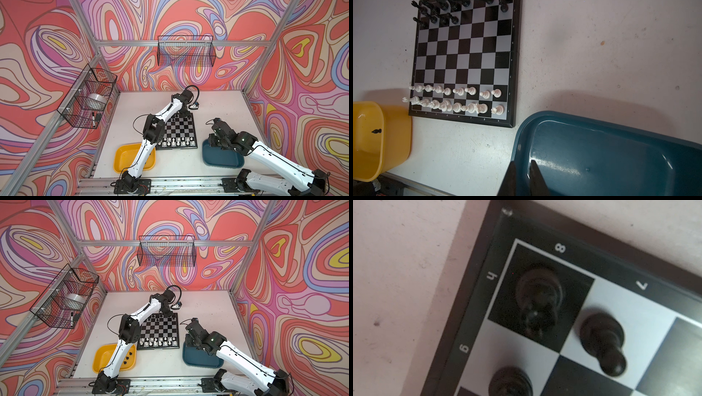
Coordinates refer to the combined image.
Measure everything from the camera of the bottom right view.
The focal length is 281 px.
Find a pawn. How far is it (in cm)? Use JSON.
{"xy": [603, 338], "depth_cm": 9.6}
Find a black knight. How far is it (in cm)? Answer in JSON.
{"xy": [508, 393], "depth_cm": 10.2}
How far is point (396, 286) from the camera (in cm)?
13.6
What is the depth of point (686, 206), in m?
0.110
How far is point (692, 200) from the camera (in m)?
0.109
